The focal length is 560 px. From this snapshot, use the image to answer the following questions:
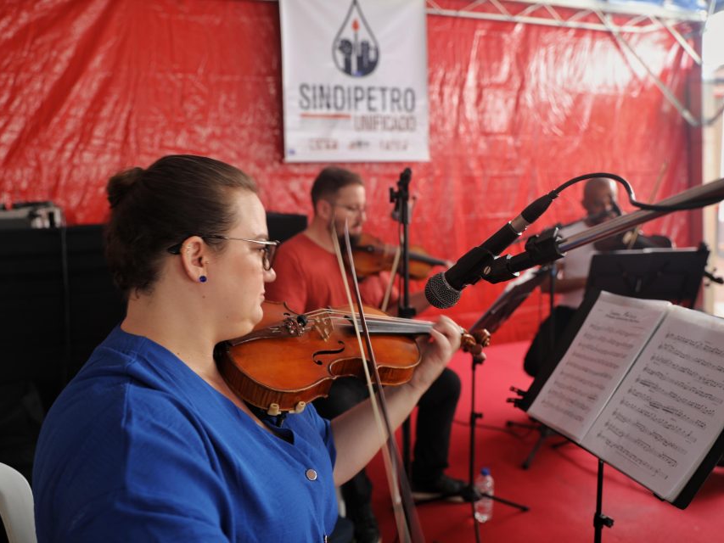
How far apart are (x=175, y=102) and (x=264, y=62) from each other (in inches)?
28.3

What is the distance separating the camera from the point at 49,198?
12.1ft

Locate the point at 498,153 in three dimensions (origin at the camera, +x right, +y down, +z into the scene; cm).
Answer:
(121, -105, 497)

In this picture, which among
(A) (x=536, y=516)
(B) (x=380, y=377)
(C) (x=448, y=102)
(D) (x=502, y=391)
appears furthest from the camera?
(C) (x=448, y=102)

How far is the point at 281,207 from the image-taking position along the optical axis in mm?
4293

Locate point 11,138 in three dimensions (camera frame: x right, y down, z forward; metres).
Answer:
(-2.25, -0.85, 3.53)

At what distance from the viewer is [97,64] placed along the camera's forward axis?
369cm

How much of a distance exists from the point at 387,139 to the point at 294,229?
4.65 feet

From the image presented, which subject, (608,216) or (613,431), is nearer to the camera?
(613,431)

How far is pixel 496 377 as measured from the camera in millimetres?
4063

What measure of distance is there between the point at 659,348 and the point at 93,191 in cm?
361

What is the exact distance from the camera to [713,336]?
116 centimetres

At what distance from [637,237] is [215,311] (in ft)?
10.0

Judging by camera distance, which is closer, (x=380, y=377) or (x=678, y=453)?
(x=678, y=453)

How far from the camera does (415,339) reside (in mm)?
1736

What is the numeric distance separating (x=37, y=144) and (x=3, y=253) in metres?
1.07

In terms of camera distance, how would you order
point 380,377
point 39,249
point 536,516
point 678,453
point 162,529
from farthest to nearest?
point 39,249 > point 536,516 > point 380,377 > point 678,453 > point 162,529

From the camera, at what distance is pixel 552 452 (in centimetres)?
290

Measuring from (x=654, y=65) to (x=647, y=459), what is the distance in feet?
18.1

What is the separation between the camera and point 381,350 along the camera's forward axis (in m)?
1.63

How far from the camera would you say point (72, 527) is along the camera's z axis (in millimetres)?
687

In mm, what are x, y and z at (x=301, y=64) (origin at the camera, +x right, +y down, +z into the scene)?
(-446, -1532, 4109)

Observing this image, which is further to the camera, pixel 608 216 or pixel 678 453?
pixel 608 216
